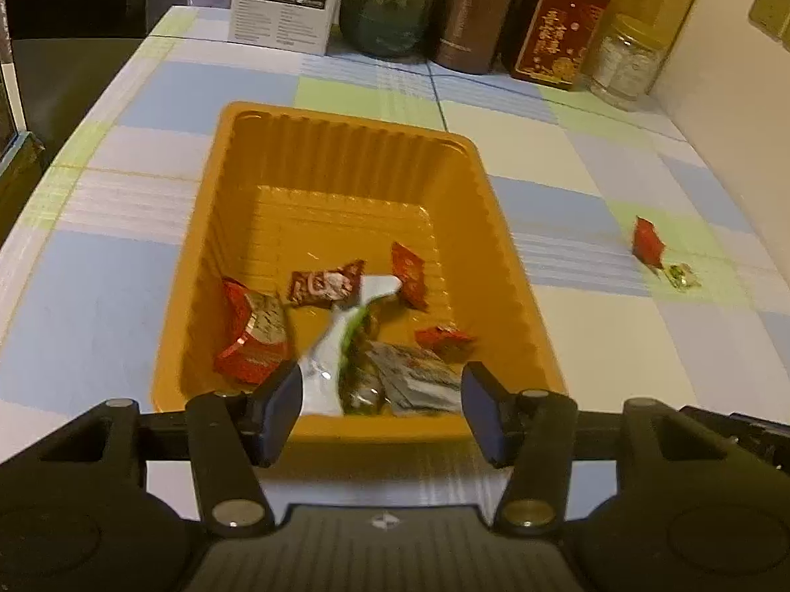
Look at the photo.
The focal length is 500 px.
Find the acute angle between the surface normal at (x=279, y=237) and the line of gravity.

approx. 3 deg

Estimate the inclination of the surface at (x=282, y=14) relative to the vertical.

approx. 0 deg

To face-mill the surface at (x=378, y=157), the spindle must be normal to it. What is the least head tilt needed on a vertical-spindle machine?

approx. 75 deg

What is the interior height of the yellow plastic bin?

approx. 6.4 centimetres

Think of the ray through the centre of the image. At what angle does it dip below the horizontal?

approx. 49 deg

